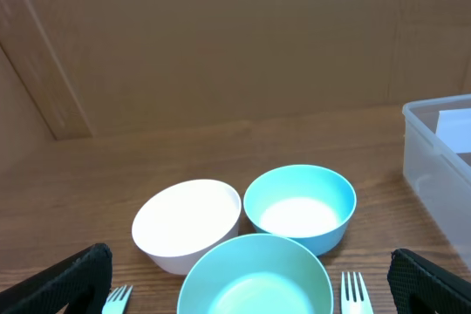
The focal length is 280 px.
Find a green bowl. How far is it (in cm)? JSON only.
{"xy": [258, 275], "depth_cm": 27.3}
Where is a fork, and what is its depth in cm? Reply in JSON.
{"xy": [355, 300], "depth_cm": 24.4}
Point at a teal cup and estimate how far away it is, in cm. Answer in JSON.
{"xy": [301, 196], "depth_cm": 37.0}
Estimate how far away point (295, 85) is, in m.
0.570
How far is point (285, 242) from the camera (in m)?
0.257
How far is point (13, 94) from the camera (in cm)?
58.5
